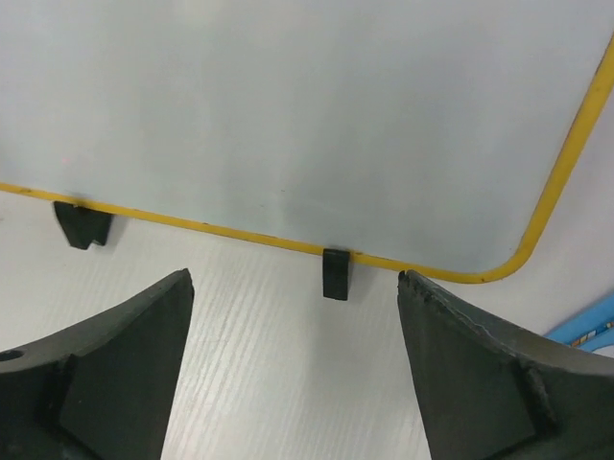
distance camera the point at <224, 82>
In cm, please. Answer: It's 16.6cm away.
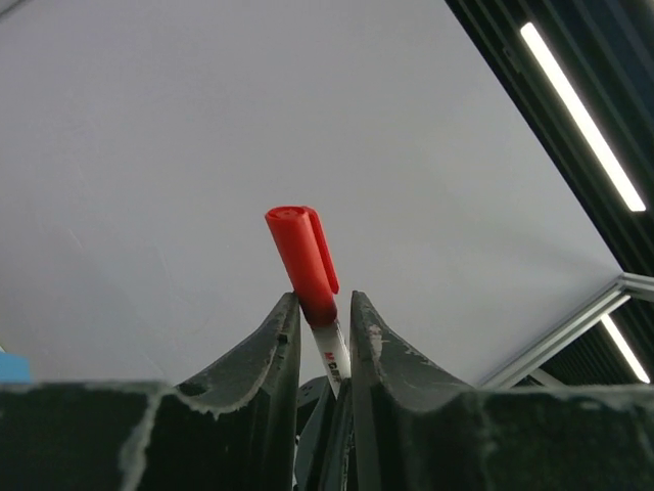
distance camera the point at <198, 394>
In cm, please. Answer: It's 7.0cm away.
